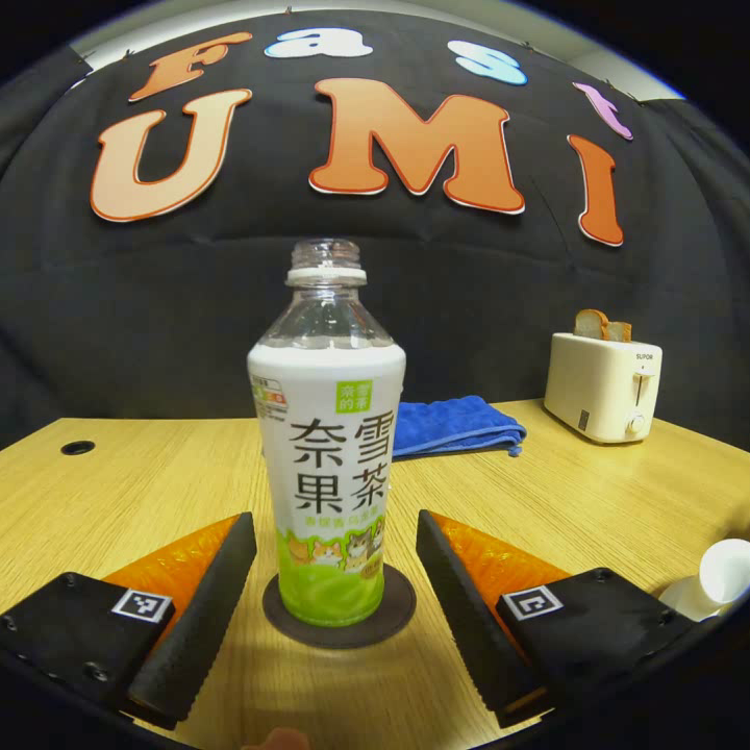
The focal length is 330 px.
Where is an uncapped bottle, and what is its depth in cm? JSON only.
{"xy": [326, 458], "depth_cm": 12.3}
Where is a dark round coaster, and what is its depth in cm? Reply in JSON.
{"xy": [396, 621], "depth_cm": 14.8}
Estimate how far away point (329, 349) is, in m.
0.117
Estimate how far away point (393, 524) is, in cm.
25.7
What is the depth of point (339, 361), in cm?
11.4
